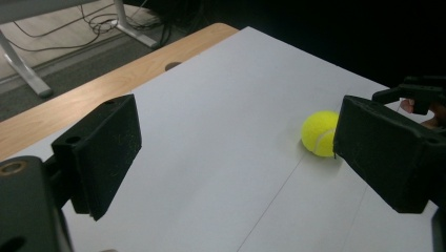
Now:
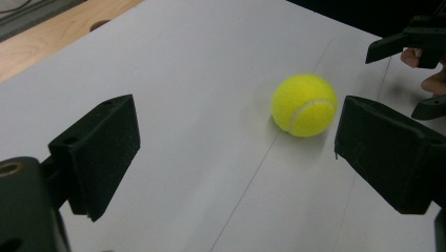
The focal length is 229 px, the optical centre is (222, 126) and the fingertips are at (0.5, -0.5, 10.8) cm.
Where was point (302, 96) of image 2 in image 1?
[324, 125]
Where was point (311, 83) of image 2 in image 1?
[332, 116]
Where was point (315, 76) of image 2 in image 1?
[335, 112]
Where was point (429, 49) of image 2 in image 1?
[420, 100]
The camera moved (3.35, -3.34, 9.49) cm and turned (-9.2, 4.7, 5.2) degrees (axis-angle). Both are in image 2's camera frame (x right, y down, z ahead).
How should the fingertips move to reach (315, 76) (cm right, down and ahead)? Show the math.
In image 1: (335, 112)
Lens distortion: small, but the parallax is too slight for a reliable depth
Depth ≈ 23.2 cm
Right of the camera = (x - centre x) × depth / focal length = (315 - 222) × 23.2 / 229 = 9.4 cm
Down from the camera = (y - centre y) × depth / focal length = (76 - 126) × 23.2 / 229 = -5.1 cm
Offset = (right, down, depth) - fingertips = (9.4, -5.1, 23.2) - (0.5, -0.5, 10.8) = (8.9, -4.6, 12.4) cm
Between the fingers? no
